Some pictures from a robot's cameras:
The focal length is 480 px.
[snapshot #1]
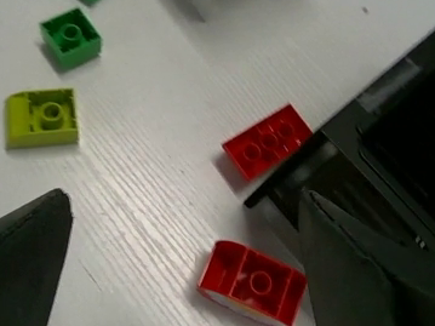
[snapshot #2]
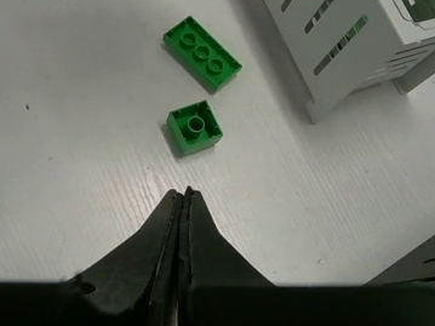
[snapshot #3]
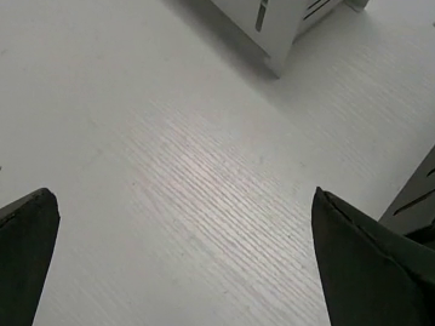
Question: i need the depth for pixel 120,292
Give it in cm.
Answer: About 33.9 cm

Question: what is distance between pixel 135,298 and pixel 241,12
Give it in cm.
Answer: About 23.0 cm

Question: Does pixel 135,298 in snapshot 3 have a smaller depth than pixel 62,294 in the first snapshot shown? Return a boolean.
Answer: False

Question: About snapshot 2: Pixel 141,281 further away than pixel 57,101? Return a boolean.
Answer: False

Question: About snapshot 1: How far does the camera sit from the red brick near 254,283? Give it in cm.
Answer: About 28.5 cm

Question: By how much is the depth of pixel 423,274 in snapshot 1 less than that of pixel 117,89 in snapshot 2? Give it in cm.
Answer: 29.1 cm

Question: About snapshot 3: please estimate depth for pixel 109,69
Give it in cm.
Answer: About 39.3 cm

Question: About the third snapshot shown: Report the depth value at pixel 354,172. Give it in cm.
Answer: About 37.4 cm

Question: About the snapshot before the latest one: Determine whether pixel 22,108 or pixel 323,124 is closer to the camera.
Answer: Pixel 22,108

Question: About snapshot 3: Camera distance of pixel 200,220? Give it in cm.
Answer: About 35.8 cm

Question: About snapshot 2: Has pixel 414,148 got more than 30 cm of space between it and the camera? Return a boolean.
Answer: True

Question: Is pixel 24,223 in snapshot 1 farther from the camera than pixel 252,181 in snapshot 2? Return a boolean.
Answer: False

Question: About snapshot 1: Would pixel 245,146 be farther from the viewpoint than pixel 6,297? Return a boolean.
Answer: True

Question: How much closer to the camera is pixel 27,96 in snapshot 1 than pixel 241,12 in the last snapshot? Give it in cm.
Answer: 6.2 cm

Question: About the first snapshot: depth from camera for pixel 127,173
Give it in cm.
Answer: About 32.6 cm

